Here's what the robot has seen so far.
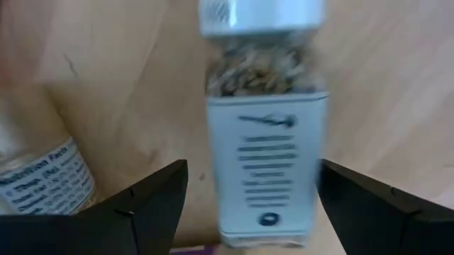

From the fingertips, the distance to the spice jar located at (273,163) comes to three centimetres.
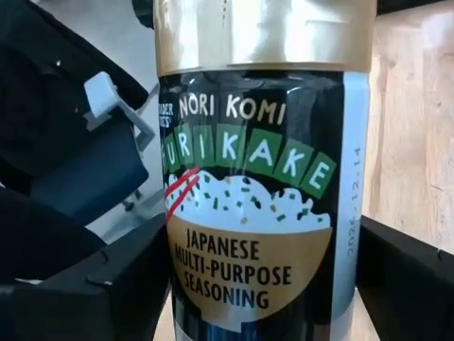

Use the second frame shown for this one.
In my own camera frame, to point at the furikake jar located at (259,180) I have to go up.
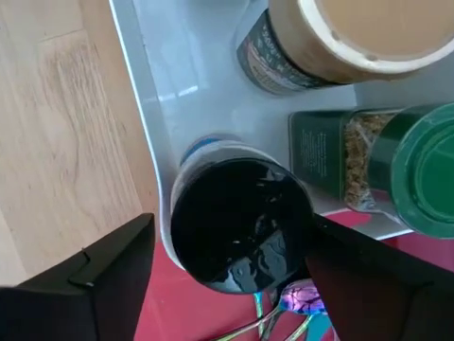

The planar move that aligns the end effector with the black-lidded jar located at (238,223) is zero centimetres to the right and one centimetre up.
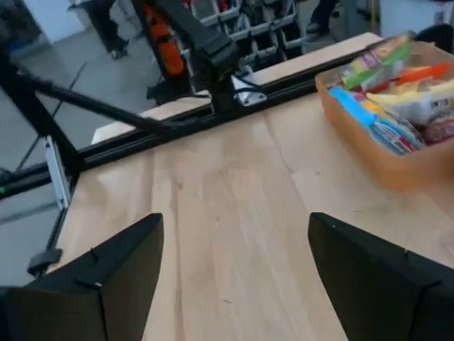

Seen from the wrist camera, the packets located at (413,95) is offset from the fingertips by twenty-six centimetres to the right.
